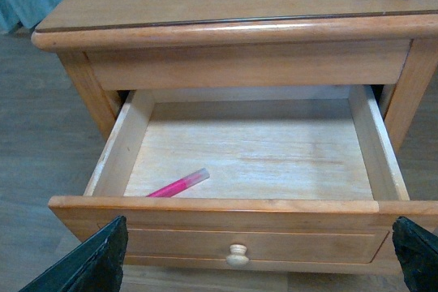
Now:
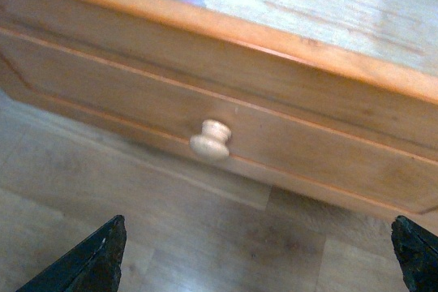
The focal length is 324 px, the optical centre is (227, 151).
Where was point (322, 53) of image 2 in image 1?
[276, 205]
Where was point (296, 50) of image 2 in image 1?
[265, 207]
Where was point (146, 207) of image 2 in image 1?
out of view
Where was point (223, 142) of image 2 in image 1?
[244, 254]
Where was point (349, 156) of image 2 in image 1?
[311, 243]
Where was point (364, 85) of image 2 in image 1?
[298, 213]
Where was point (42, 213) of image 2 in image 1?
out of view
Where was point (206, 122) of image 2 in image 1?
[231, 246]
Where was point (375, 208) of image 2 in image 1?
[344, 267]
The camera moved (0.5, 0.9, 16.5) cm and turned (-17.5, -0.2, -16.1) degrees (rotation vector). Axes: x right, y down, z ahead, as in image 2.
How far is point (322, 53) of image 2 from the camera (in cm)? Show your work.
Match in image 1: (276, 205)
Lens distortion: small
Without the rotation = (276, 205) rotated by (17.5, 0.2, 16.1) degrees = (274, 118)
Disparity in y = 118 - 53 = 65 px
Pixels from centre = 118 - 151 = -33 px
Depth = (focal length * move down - pixels from centre * move ahead) / disparity = (324 * 0.9 - (-33) * 16.5) / 65 = (291.6 - (-544.5)) / 65 = 836.1 / 65 = 12.9 cm
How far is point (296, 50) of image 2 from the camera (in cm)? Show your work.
Match in image 1: (265, 207)
Lens distortion: small
Without the rotation = (265, 207) rotated by (17.5, 0.2, 16.1) degrees = (263, 117)
Disparity in y = 117 - 50 = 67 px
Pixels from centre = 117 - 151 = -34 px
Depth = (focal length * move down - pixels from centre * move ahead) / disparity = (324 * 0.9 - (-34) * 16.5) / 67 = (291.6 - (-561)) / 67 = 852.6 / 67 = 12.7 cm
